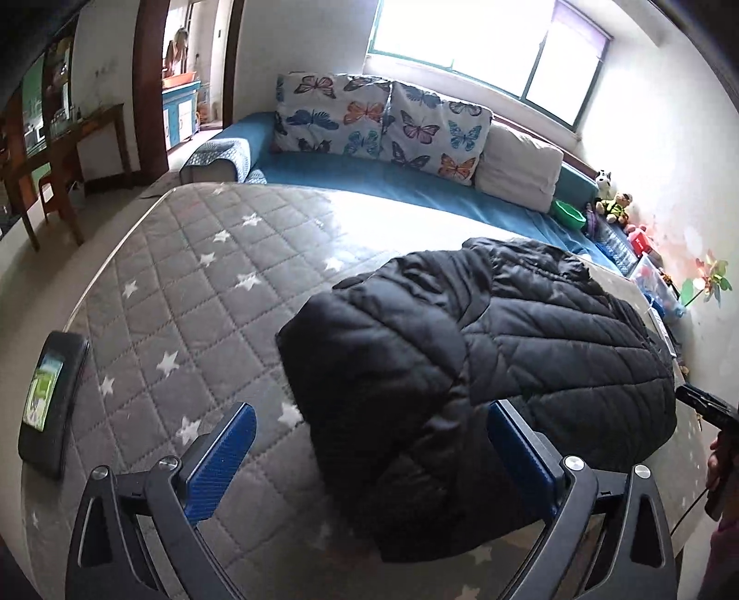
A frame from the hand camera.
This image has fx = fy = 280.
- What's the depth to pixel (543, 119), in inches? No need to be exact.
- 65 in
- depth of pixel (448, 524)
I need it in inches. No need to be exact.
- 5 in
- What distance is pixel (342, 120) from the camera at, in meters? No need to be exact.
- 1.18 m
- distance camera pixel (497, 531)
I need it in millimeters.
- 120 mm
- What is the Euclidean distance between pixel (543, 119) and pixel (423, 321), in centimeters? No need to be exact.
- 269 cm
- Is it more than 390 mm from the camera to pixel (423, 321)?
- No
